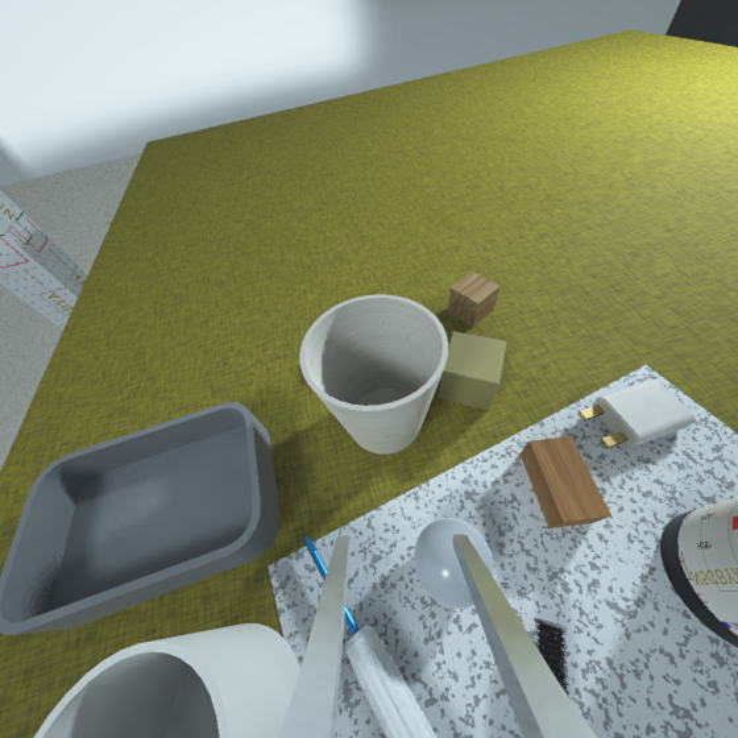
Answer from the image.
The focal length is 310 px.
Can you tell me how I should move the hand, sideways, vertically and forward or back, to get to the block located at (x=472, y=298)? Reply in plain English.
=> The TCP reaches the block located at (x=472, y=298) after a tool-frame translation of 8.1 centimeters right, 9.6 centimeters up and 18.7 centimeters forward.
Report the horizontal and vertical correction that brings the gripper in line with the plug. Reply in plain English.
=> Lining the jaws up with the plug requires a translation of 17.4 centimeters right and 1.1 centimeters up.
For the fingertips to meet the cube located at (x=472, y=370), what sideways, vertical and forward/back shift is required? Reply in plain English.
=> Reaching the cube located at (x=472, y=370) means the fingers travel 6.3 centimeters right, 3.9 centimeters up and 12.5 centimeters forward.
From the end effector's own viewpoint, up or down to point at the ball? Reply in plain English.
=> For pointing at the ball, the required shift in the wrist image is down.
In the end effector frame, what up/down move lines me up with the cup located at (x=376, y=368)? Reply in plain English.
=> On the wrist cam picture, the cup located at (x=376, y=368) is away from where the fingers aim, vertically, by 3.8 centimeters up.
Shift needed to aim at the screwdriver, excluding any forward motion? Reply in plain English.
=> Aiming the tool tip at the screwdriver without moving forward requires 0.5 centimeters left and 9.9 centimeters down.
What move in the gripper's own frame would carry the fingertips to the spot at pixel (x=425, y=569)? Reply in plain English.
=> The arm brings its fingertips to the spot at pixel (x=425, y=569) by translating the gripper 1.8 centimeters right, 5.4 centimeters down and 5.2 centimeters forward.
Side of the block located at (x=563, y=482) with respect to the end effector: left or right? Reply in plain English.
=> Relative to the end effector, the block located at (x=563, y=482) falls on the right.
